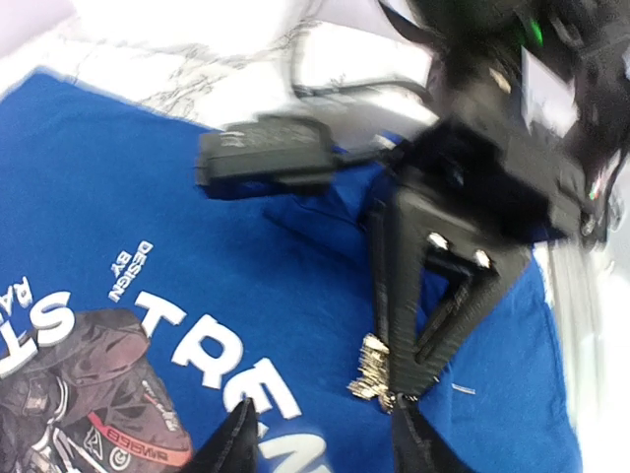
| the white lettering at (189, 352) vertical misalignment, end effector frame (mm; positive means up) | -21 |
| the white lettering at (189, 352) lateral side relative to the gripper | left |
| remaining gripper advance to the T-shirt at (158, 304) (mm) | 65 |
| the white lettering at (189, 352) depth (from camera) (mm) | 145 |
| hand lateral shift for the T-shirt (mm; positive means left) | 84 |
